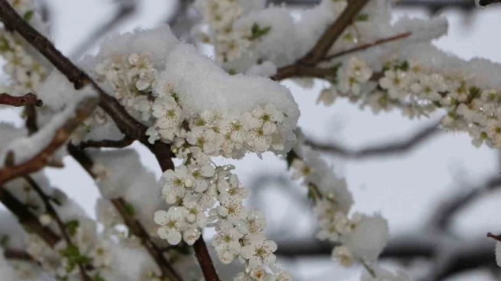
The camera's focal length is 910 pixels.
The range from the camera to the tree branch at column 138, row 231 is 70.0 cm.
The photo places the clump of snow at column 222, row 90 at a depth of 54.7 cm.
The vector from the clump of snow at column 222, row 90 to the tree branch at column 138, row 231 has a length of 19.5 cm.
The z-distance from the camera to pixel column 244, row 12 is 74.1 cm.
